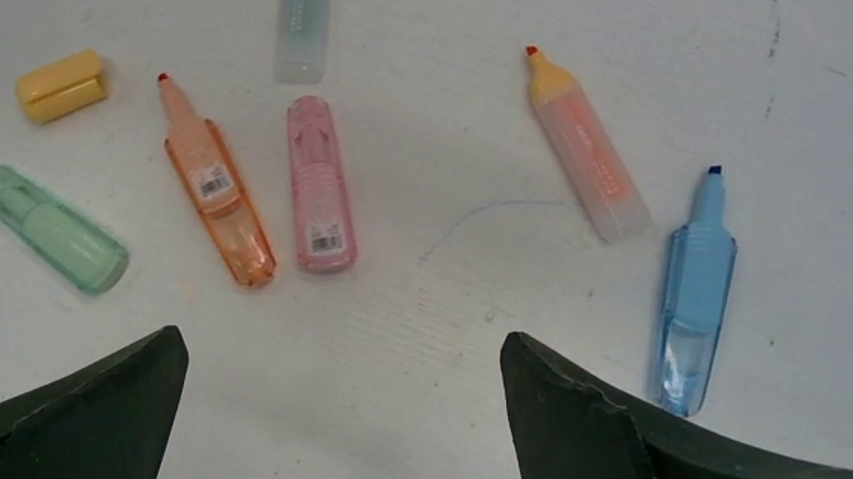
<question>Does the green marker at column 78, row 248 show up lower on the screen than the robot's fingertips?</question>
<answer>no</answer>
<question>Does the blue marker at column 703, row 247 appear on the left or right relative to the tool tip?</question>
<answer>right</answer>
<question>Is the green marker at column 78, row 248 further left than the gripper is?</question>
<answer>yes</answer>
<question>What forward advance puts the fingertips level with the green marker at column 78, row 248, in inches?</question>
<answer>3.9</answer>
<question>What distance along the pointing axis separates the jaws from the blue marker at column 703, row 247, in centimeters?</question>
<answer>9.5</answer>
